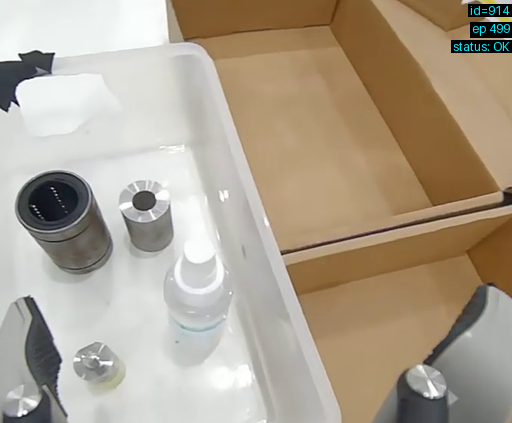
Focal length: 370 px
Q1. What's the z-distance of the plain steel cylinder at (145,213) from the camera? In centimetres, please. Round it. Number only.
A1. 27

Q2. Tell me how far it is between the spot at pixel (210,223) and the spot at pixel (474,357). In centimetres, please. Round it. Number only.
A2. 27

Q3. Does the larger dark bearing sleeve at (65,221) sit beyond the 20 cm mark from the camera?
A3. yes

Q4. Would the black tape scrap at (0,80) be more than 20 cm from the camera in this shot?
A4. yes

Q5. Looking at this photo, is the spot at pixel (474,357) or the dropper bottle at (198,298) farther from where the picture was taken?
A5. dropper bottle at (198,298)

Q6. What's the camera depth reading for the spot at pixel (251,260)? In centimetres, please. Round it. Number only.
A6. 25

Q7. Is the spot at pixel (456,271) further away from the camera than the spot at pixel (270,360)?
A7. yes

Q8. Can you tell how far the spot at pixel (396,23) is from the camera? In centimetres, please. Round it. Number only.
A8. 42

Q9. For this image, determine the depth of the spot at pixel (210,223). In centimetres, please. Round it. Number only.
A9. 33

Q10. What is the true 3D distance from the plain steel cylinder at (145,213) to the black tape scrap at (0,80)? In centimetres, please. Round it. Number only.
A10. 14

